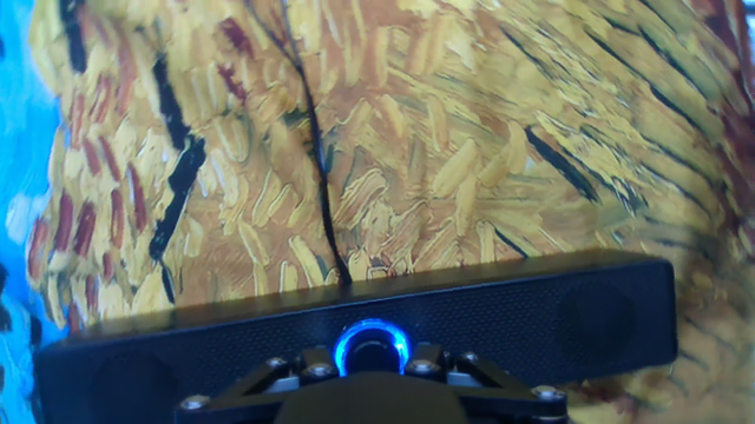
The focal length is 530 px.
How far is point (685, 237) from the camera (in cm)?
32.8
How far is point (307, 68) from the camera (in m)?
0.306
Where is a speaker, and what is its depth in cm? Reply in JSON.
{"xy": [564, 316], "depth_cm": 26.9}
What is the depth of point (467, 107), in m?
0.314
